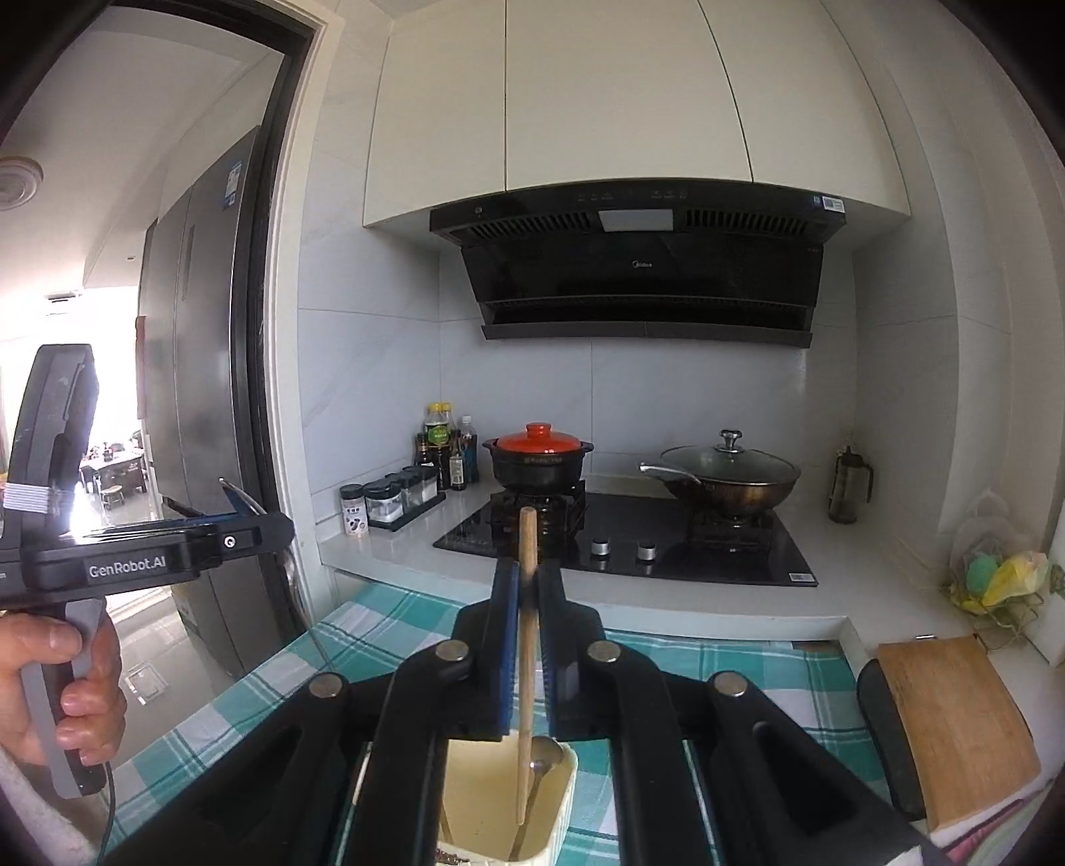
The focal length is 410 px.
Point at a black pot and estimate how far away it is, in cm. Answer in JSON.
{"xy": [523, 473], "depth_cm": 87.7}
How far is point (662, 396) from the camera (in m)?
1.07
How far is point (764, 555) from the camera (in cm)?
69.7
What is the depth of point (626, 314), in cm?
96.9
